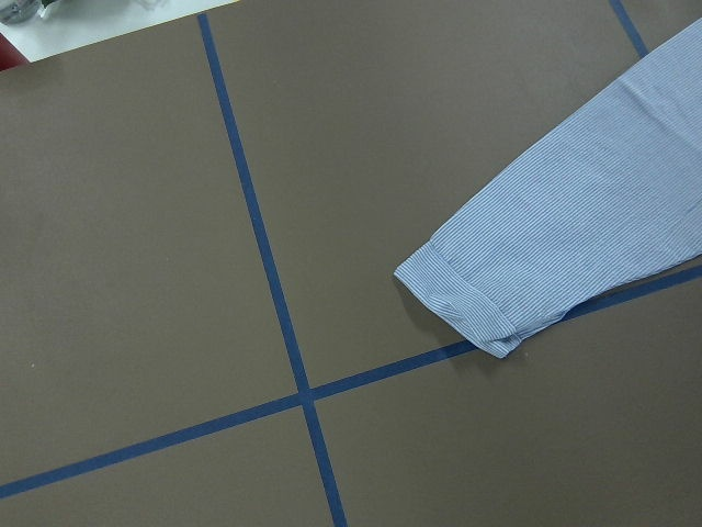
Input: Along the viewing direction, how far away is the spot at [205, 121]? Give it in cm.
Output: Around 49.1 centimetres.
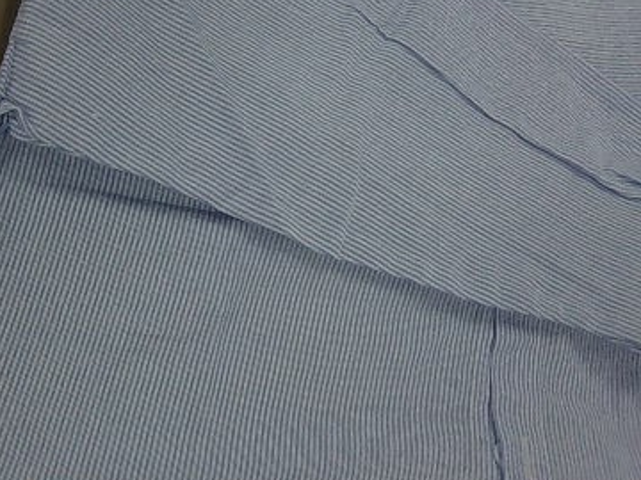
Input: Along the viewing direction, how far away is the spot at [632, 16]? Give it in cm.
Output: Around 48.6 centimetres.
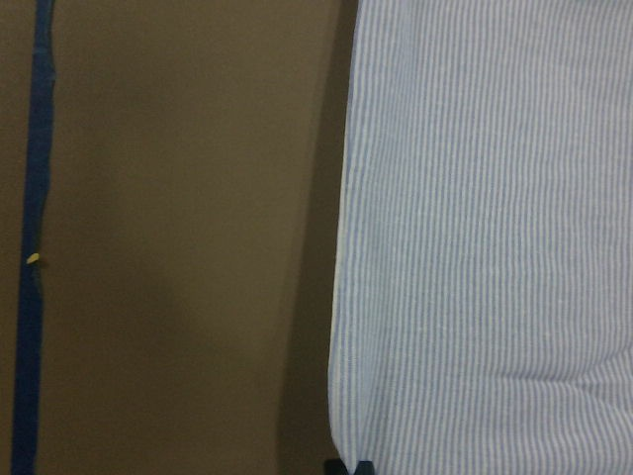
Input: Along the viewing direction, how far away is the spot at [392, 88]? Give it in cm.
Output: Around 18.5 centimetres.
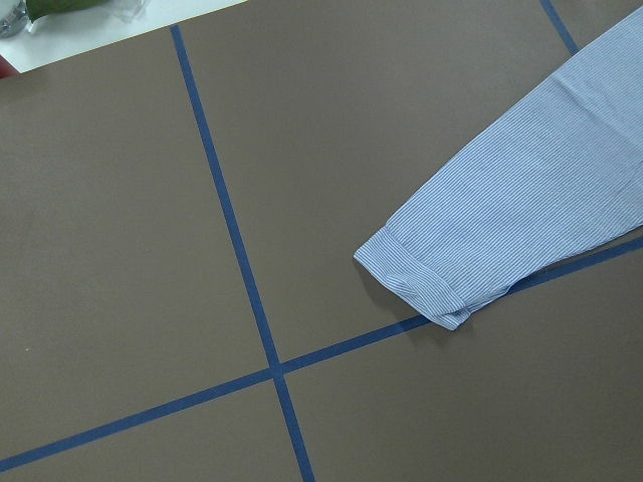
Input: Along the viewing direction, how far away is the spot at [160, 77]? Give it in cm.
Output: Around 51.1 centimetres.
